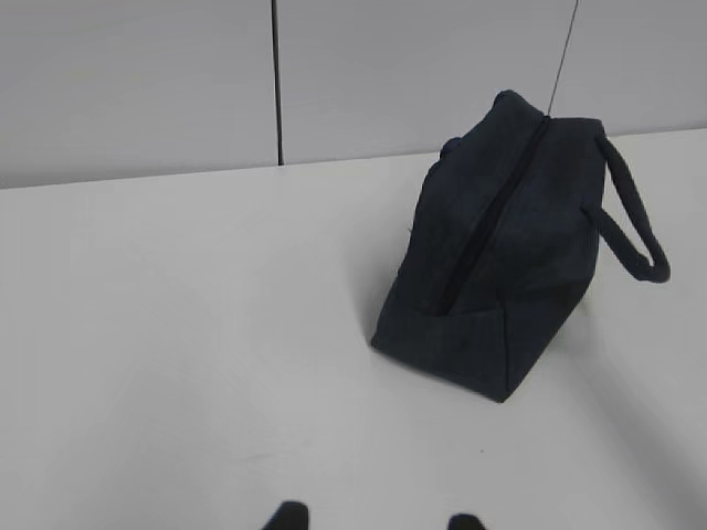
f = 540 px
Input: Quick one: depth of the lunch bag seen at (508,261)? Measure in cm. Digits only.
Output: 35.4
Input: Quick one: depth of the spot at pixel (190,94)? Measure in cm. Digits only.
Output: 62.9
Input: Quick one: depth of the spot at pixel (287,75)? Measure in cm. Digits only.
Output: 64.5
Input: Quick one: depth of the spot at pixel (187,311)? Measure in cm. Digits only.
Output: 48.1
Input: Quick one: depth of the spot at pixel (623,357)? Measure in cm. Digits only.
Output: 45.0
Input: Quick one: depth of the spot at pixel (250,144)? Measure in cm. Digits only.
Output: 67.8
